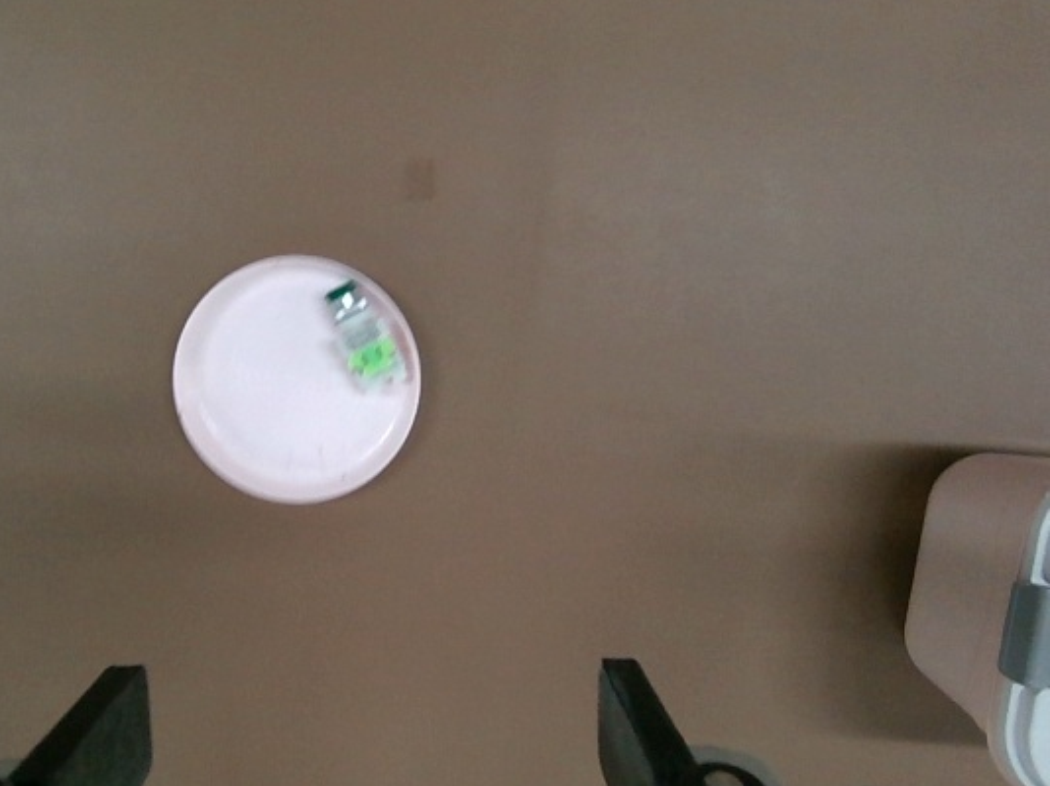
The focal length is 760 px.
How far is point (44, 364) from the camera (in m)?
0.58
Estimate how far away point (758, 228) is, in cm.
58.7
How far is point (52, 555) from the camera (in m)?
0.60
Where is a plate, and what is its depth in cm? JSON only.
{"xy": [254, 409], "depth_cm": 59.0}
